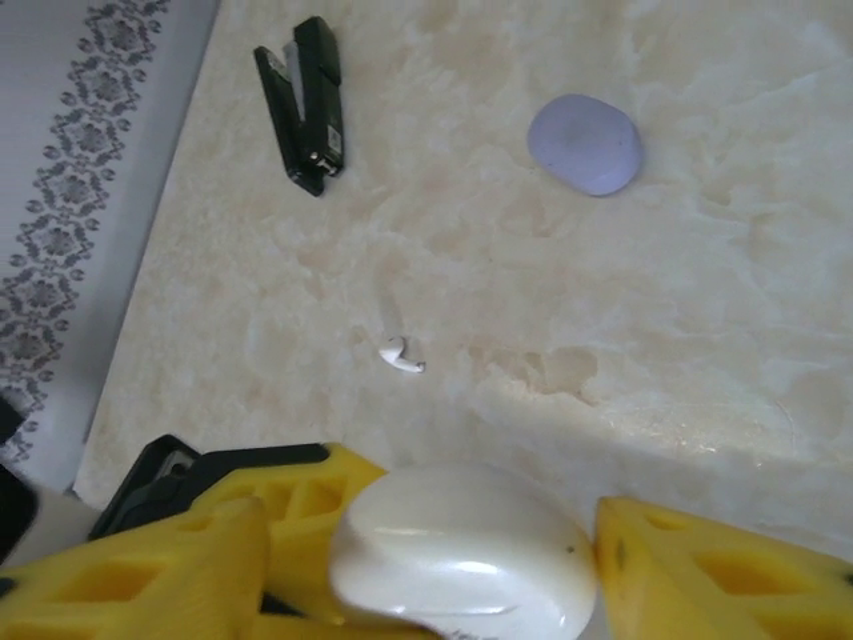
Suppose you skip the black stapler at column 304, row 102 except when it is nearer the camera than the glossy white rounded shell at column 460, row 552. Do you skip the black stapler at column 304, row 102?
yes
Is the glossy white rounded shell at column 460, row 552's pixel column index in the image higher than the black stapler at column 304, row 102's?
yes
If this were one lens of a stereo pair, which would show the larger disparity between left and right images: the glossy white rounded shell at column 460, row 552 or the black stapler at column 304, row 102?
the glossy white rounded shell
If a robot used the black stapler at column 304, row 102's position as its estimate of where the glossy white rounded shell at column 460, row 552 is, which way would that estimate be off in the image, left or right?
left
